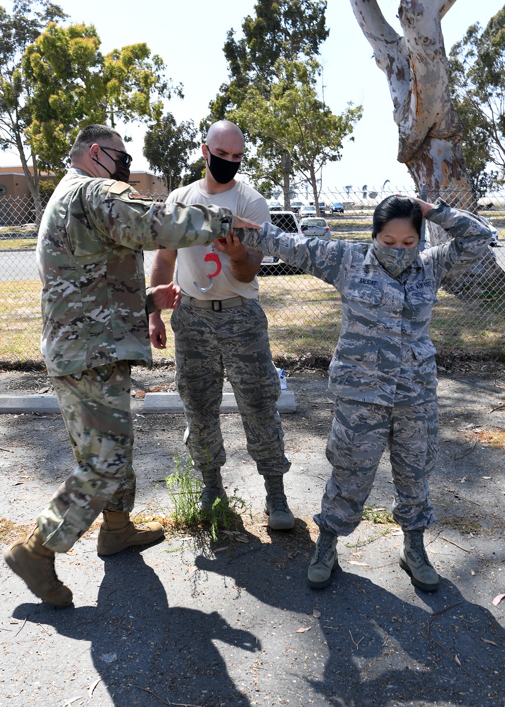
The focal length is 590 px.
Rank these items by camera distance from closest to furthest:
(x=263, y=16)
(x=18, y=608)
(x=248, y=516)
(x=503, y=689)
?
(x=503, y=689)
(x=18, y=608)
(x=248, y=516)
(x=263, y=16)

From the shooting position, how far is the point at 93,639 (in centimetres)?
265

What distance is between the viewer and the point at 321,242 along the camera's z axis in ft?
9.50

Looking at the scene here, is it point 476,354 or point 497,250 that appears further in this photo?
point 497,250

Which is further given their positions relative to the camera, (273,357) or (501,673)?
(273,357)

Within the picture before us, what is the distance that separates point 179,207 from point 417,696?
222 centimetres

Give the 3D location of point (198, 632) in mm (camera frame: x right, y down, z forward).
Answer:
(-245, 1272, 2682)

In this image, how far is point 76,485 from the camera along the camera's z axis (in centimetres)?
275

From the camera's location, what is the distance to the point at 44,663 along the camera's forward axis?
2500 millimetres

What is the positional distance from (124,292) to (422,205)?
148 centimetres

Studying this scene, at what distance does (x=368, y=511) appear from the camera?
3.71 meters

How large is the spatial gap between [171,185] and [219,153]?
43.3 metres

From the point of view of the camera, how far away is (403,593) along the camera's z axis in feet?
9.64

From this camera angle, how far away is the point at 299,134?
89.9ft

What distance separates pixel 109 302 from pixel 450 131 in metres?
7.69

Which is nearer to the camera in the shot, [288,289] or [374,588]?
[374,588]

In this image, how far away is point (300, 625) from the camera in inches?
107

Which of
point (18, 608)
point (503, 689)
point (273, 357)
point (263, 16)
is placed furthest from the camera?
point (263, 16)

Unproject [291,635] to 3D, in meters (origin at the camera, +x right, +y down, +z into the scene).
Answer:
(0.18, 1.27, 2.65)

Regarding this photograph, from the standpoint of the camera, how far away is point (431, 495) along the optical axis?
3947 millimetres

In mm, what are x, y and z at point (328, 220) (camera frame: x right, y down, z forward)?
(1117, -1955, 8641)

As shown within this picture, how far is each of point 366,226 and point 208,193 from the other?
3553 millimetres

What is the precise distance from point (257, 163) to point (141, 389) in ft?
104
